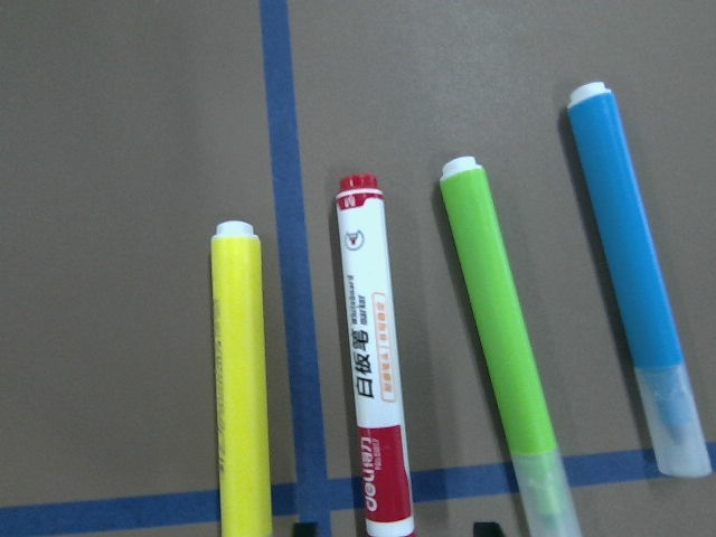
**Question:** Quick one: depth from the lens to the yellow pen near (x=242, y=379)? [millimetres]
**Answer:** 160 millimetres, roughly.

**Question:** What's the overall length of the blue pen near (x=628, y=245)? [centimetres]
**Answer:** I make the blue pen near (x=628, y=245) about 13.4 centimetres.

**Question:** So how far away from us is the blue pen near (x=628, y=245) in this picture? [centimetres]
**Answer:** Close to 17.1 centimetres.

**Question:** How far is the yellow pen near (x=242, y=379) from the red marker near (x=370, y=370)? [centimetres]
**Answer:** I get 4.0 centimetres.

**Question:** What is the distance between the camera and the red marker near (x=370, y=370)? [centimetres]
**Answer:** Looks like 16.2 centimetres.

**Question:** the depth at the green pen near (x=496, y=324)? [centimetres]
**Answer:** It's about 16.7 centimetres away.

